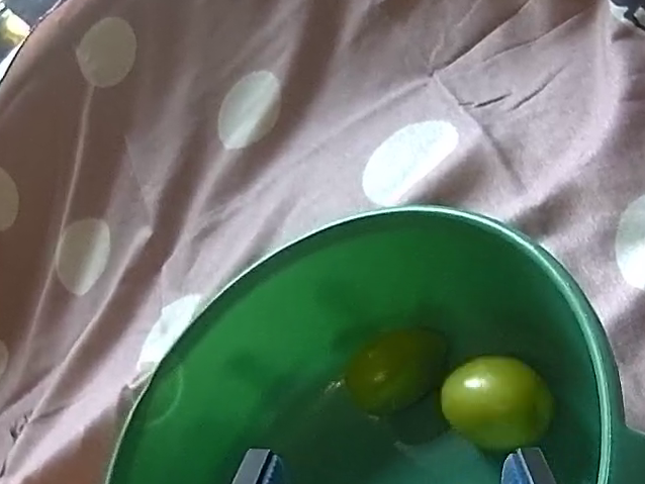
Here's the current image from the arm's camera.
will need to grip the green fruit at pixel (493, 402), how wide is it Looks like 4.3 centimeters.
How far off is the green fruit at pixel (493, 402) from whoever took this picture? 22.8 centimeters or so.
